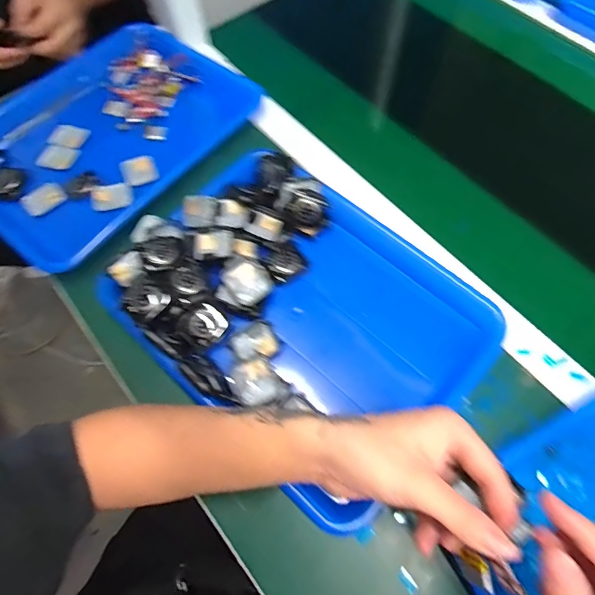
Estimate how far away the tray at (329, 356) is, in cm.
39.3
